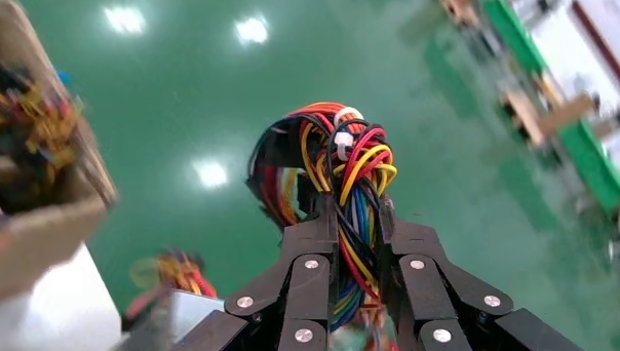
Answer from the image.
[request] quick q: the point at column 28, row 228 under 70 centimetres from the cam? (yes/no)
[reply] yes
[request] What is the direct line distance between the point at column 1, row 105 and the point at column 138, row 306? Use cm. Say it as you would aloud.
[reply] twenty-four centimetres
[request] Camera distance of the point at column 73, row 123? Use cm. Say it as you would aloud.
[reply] forty-six centimetres
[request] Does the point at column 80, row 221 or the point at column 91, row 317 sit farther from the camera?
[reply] the point at column 91, row 317
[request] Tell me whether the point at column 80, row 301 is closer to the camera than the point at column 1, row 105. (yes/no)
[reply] no
